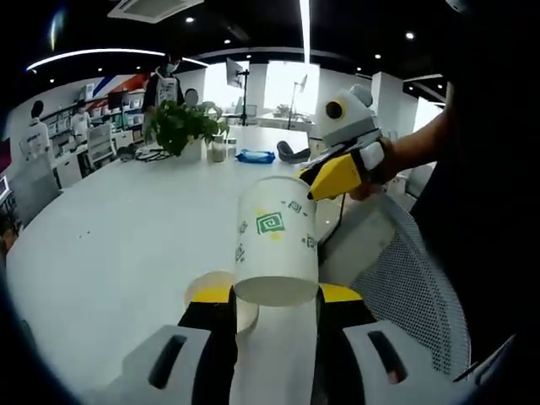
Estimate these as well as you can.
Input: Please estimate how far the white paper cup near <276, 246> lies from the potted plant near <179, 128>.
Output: 27.8 inches
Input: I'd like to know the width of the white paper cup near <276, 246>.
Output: 2.0 inches
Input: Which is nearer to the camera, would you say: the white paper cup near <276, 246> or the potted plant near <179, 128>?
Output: the white paper cup
